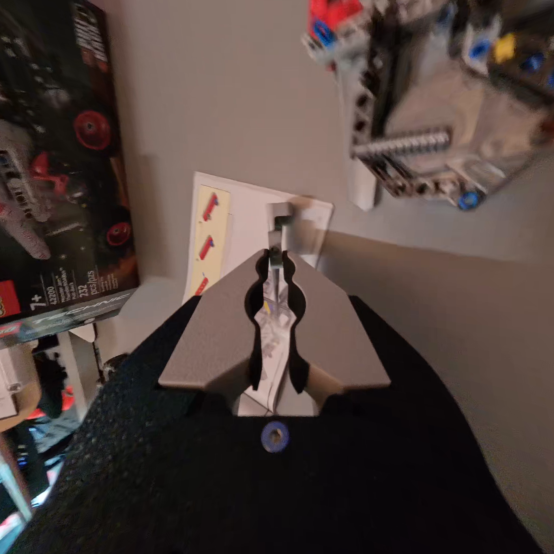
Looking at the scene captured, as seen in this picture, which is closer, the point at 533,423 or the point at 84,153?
the point at 533,423

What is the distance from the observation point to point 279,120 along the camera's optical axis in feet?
0.51

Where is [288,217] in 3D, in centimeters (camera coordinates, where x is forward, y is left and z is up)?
(16.1, -0.8, 4.1)

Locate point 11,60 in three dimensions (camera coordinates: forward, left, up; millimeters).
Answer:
(168, 192, 156)

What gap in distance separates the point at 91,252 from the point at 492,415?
1.128ft

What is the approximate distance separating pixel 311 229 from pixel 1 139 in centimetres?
23.7

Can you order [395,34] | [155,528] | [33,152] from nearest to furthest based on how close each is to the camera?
[155,528] < [395,34] < [33,152]

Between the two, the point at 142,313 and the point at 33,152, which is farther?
the point at 142,313

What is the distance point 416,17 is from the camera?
0.09m

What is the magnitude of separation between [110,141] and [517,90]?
0.30 m

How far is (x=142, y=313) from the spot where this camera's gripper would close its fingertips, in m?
0.24

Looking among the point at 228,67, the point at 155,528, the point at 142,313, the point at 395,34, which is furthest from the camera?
the point at 142,313

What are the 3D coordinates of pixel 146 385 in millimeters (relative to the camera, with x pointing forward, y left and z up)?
(64, 36, -30)

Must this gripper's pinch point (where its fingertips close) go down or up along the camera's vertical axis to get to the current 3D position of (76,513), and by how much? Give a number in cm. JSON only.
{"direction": "down", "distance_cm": 5.6}

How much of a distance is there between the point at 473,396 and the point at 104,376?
433 mm

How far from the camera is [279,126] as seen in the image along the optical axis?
157 millimetres

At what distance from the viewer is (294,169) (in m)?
0.16

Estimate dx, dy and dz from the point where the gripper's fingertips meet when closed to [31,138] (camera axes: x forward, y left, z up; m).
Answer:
(0.031, 0.194, 0.095)

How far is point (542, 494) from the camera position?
131mm

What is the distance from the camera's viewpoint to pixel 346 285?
0.523 ft

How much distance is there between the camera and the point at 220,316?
8.6 cm

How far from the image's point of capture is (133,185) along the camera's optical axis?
0.813 ft

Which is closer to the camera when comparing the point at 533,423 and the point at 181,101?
the point at 533,423

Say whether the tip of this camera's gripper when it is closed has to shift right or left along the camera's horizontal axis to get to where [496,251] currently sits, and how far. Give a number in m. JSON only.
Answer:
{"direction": "right", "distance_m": 0.111}

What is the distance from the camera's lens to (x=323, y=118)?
14.3 centimetres

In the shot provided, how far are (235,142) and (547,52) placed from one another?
0.525ft

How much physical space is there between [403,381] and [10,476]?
2.27m
